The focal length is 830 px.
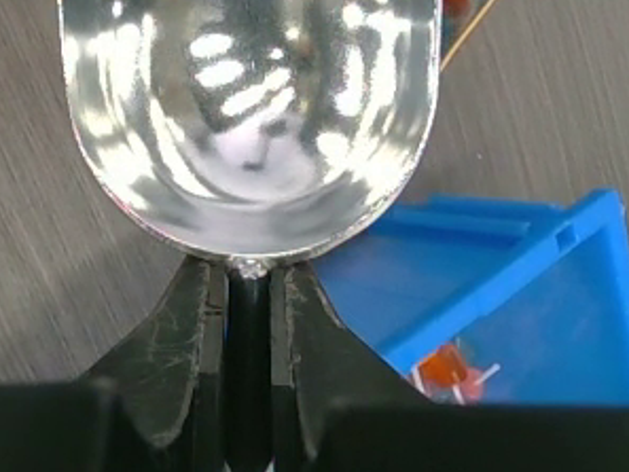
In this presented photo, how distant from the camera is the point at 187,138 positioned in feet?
0.405

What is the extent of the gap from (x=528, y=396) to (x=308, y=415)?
35.8 centimetres

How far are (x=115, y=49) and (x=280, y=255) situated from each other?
0.130 feet

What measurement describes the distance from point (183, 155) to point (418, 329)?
16.7 centimetres

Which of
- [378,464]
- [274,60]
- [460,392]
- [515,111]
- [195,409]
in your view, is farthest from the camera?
[515,111]

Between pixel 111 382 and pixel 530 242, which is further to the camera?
pixel 530 242

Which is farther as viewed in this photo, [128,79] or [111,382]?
[128,79]

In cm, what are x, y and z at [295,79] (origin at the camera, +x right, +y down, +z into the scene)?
(-0.3, -2.4, 12.3)

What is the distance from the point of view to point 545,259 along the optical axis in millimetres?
309

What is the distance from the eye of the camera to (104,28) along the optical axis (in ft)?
0.397

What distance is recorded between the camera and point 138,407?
0.080 metres

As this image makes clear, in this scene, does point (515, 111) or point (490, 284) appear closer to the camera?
point (490, 284)

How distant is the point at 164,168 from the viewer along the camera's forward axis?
0.124 meters

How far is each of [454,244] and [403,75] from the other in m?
0.226

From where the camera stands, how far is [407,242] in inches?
14.48

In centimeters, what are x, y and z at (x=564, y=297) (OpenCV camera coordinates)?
(10.6, 2.6, 36.2)

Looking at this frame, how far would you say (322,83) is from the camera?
124 millimetres

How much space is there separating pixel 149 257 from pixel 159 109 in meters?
0.216

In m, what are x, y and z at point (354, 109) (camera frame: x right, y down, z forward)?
(0.006, -0.019, 0.126)

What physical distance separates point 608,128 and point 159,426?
48.8 cm

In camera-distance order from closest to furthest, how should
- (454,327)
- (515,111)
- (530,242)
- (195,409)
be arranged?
(195,409)
(454,327)
(530,242)
(515,111)

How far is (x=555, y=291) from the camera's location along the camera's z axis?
1.198ft

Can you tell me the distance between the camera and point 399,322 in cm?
29.4
